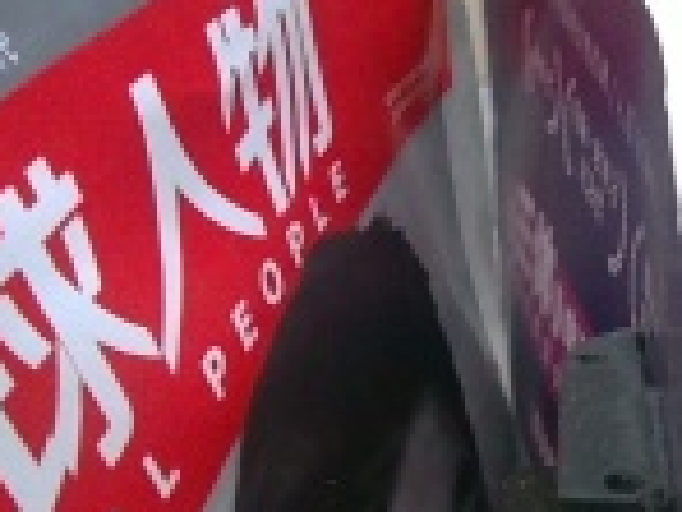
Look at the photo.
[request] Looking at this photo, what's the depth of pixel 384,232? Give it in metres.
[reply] About 0.179 metres
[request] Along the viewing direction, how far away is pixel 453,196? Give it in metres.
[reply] About 0.214 metres
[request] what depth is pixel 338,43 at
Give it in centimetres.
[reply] About 16.3 centimetres
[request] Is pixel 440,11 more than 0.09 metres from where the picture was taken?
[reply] Yes
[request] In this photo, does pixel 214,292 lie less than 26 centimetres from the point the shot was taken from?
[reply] Yes
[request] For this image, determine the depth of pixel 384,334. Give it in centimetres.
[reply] About 17.5 centimetres
